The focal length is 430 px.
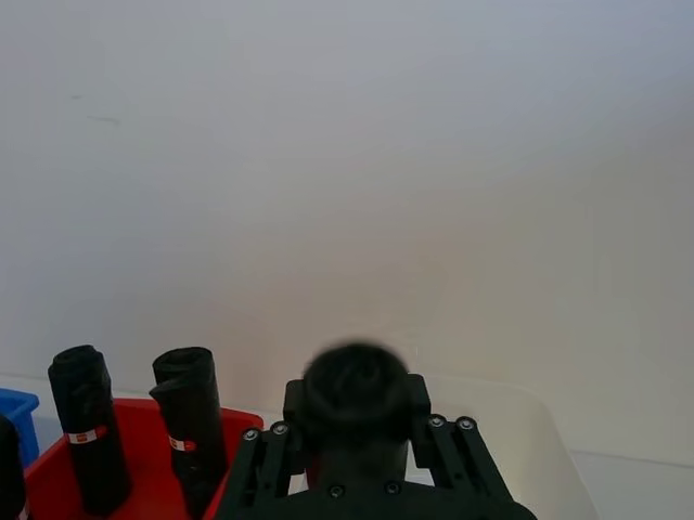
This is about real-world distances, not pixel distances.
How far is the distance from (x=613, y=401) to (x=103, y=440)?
0.504 meters

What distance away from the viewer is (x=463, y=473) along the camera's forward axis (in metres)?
0.120

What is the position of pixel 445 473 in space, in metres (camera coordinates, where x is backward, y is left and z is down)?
(-0.124, -0.029, 0.062)

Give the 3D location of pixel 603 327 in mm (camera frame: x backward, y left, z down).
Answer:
(-427, -260, 68)

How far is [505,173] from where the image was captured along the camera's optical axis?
401 mm

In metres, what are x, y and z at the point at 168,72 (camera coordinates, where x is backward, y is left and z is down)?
(-0.432, 0.180, -0.193)

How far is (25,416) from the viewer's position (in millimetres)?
432

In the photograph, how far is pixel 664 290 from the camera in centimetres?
40.6

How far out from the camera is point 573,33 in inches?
14.07

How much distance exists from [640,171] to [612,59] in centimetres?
10.1

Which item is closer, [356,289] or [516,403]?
[516,403]

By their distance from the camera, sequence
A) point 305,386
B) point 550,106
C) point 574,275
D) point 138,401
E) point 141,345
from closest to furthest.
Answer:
point 305,386, point 550,106, point 574,275, point 138,401, point 141,345

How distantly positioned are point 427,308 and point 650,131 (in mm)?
257

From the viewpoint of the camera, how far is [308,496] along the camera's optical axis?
0.108m

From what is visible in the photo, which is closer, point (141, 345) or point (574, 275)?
point (574, 275)

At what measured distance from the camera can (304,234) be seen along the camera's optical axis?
1.497 feet

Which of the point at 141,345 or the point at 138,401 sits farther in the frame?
the point at 141,345

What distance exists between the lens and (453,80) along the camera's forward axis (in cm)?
38.6

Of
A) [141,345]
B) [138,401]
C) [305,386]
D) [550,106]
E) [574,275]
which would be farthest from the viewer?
[141,345]

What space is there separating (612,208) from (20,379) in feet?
2.505

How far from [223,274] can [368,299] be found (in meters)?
0.167

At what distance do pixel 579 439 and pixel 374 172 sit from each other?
0.372 metres

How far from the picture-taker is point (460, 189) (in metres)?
0.413
